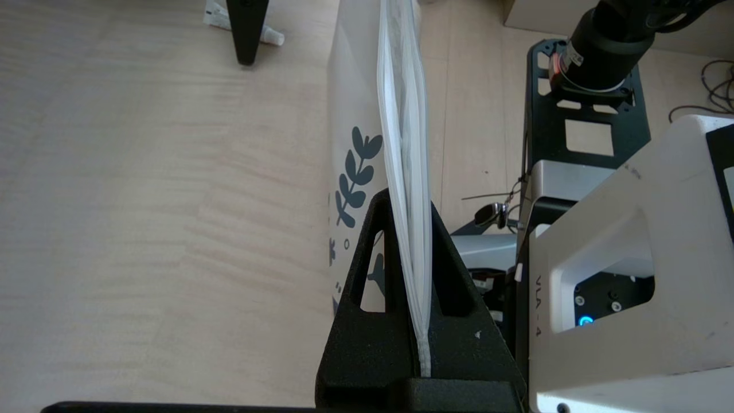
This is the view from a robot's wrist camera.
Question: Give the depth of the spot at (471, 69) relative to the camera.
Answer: Around 1.322 m.

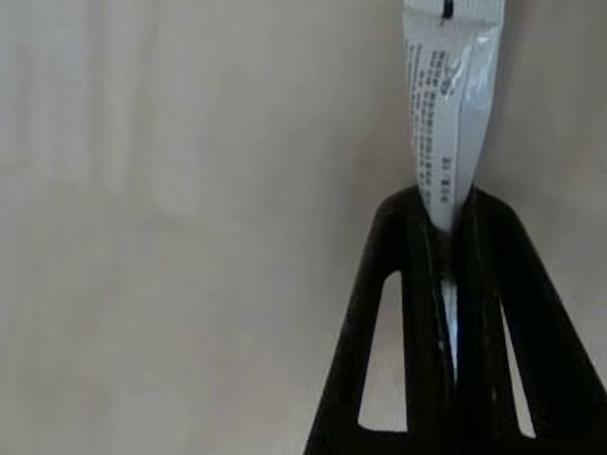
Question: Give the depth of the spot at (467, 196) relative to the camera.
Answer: Around 0.122 m.

